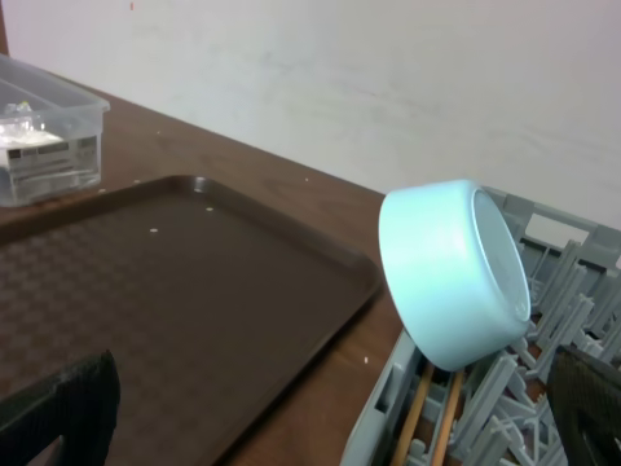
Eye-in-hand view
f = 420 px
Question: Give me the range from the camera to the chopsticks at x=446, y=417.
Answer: The chopsticks at x=446, y=417 sits about 10.9 inches away.

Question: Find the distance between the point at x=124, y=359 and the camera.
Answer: Approximately 11.9 inches.

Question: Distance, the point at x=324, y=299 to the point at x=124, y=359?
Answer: I get 6.9 inches.

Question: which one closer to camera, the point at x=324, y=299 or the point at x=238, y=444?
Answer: Looks like the point at x=238, y=444.

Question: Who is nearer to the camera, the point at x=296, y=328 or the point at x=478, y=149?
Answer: The point at x=296, y=328, by the look of it.

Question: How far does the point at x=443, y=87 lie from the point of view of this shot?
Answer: 21.7 inches or so.

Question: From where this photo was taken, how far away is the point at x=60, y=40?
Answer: Maybe 33.2 inches.

